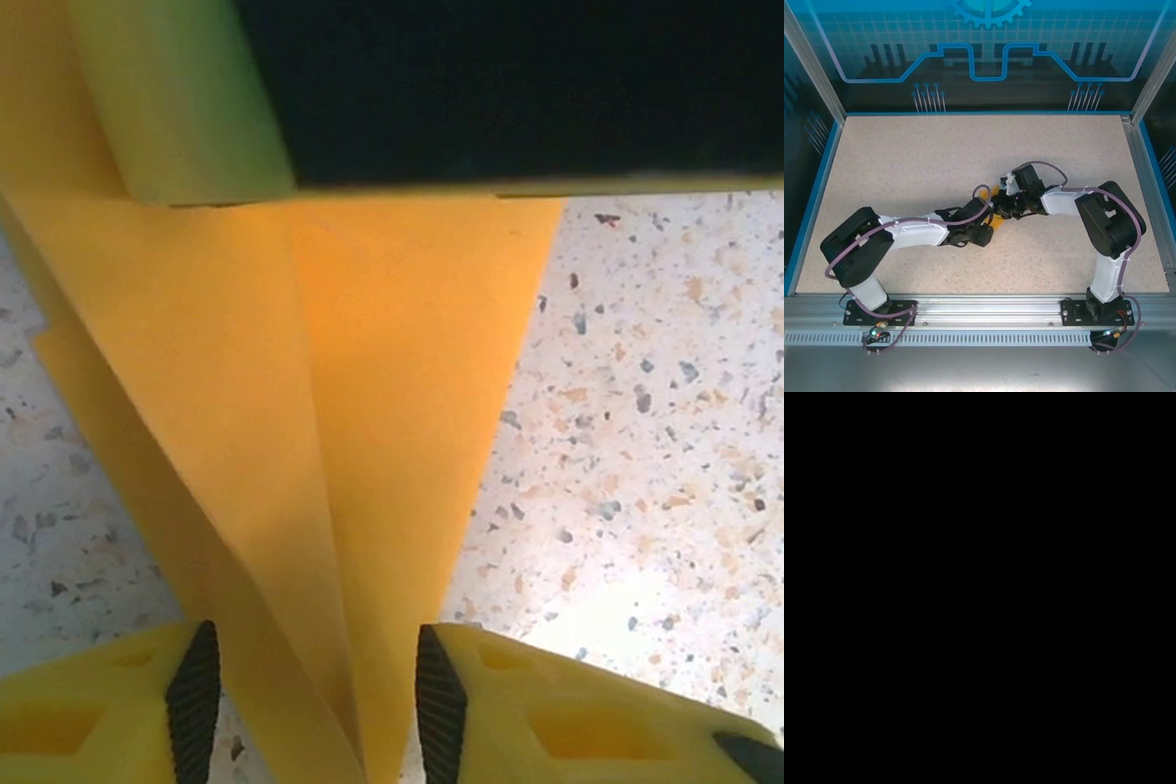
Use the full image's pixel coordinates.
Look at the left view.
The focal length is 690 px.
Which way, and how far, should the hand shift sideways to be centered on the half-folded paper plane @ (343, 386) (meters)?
Right by 0.004 m.
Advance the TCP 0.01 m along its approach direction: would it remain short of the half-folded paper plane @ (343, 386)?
Yes.
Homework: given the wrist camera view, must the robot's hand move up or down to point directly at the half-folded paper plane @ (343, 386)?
Up.
